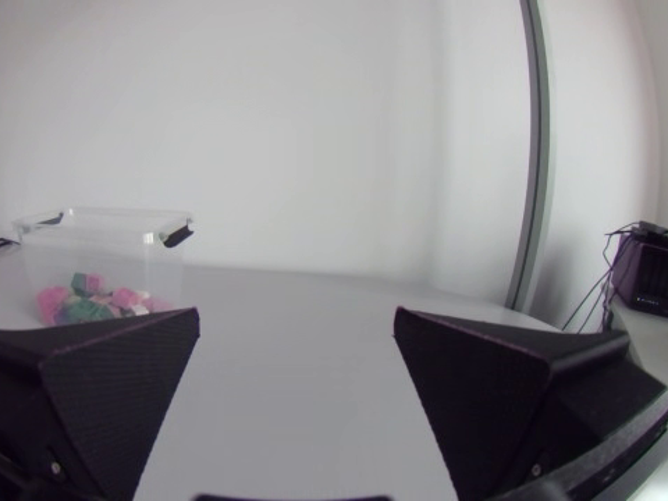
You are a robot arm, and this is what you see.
Question: The spot at (446, 400) is how far from the camera?
Answer: 0.081 metres

Question: Could you estimate how far the spot at (277, 194) is from the camera?
Answer: 0.770 metres

Question: Give the depth of the spot at (317, 152) relative to the camera.
Answer: 0.757 metres

Question: Could you work out the distance between the spot at (317, 152) and the spot at (277, 194)?
Answer: 0.145 metres

Question: Report the depth value at the spot at (308, 384).
Answer: 0.377 metres

